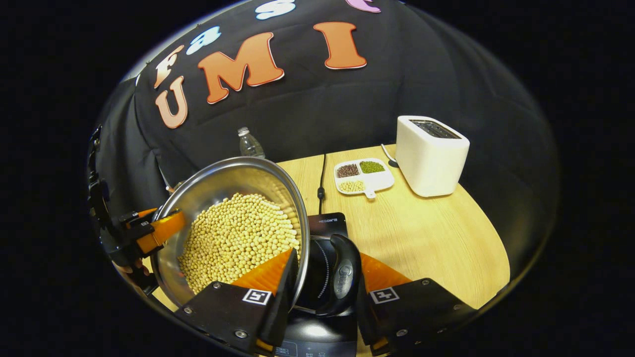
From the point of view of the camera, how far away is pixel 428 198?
0.316 meters

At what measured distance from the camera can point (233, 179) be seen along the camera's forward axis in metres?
0.231

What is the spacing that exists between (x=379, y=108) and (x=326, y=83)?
0.820 ft

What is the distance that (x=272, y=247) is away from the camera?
175 mm

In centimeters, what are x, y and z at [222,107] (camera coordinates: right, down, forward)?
(-43.1, -37.5, 54.7)

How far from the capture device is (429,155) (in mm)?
253

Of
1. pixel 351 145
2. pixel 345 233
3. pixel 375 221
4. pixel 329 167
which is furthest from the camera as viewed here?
pixel 351 145

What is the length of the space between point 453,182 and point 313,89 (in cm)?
59.4

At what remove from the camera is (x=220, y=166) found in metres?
0.221

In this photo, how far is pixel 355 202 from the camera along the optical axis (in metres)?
0.371

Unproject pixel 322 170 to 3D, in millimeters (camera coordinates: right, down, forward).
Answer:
(13, -38, 507)

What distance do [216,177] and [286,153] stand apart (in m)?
0.506

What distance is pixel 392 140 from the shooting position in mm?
669

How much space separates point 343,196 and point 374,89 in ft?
1.683

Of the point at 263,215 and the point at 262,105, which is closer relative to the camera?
the point at 263,215

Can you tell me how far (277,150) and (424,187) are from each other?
0.608 metres

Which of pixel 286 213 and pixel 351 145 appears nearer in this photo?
pixel 286 213

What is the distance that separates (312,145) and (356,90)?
33.2cm

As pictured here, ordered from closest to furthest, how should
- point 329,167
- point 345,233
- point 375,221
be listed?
point 345,233 < point 375,221 < point 329,167

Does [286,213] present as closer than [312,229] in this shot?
Yes

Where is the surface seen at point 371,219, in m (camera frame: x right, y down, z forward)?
(0.112, 0.091, 0.317)

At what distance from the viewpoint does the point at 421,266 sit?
19.4 centimetres

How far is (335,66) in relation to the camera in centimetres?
46.0
